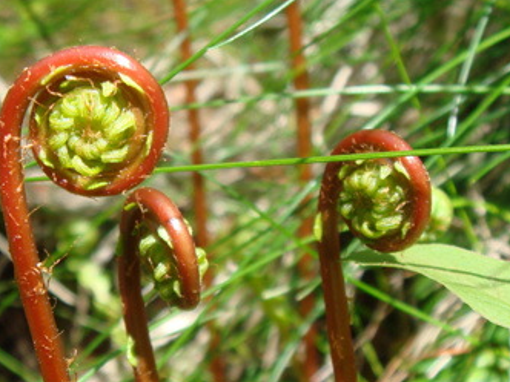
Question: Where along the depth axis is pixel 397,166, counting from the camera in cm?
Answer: Estimated at 20.8 centimetres.

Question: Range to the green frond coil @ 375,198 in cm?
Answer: I'd estimate 20.8 centimetres.

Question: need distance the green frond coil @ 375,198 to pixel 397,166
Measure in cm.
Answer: Somewhere around 0.7 centimetres.

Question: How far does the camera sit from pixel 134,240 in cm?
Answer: Its depth is about 21.3 centimetres.

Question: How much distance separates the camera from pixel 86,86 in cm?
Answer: 20.0 centimetres or so.

